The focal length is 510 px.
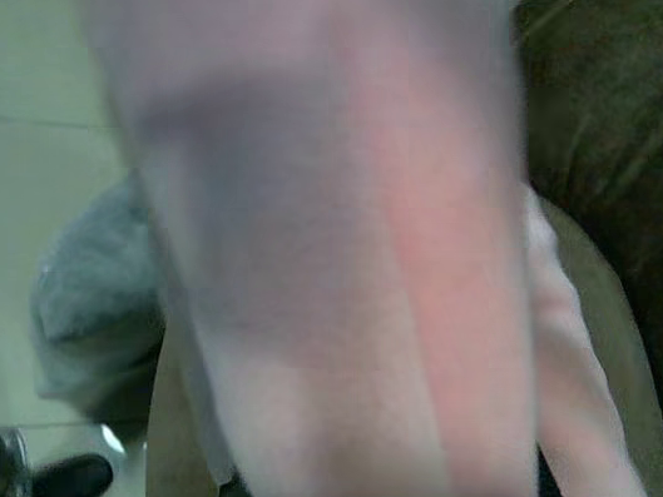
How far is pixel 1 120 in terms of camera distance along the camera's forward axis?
922 mm

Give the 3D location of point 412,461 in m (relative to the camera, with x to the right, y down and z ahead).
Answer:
(0.009, 0.024, 0.056)

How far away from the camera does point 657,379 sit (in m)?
0.52

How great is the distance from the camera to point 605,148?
550 millimetres

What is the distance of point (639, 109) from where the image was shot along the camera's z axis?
51.5 centimetres

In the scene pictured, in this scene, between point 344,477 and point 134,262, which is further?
point 134,262

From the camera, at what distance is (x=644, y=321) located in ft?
1.80

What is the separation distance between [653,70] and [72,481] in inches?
32.49

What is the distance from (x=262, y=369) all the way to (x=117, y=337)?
47.6 centimetres

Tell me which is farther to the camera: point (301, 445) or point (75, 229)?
point (75, 229)

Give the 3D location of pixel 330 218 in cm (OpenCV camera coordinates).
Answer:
(0.0, -0.4, 6.1)

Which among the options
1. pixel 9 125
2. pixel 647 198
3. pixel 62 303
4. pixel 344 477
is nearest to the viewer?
pixel 344 477

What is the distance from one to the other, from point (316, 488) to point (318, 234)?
0.03 m

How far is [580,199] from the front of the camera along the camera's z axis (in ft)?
1.95

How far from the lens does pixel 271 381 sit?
0.06 meters

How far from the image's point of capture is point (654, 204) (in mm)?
538

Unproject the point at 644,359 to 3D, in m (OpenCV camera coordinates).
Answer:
(0.333, 0.119, 0.534)

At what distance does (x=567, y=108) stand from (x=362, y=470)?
1.899ft

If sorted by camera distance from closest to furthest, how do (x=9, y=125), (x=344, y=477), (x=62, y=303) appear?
(x=344, y=477) < (x=62, y=303) < (x=9, y=125)

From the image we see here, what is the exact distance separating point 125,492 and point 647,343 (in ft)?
2.19

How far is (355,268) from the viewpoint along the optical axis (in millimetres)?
60

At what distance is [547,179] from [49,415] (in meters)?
0.72
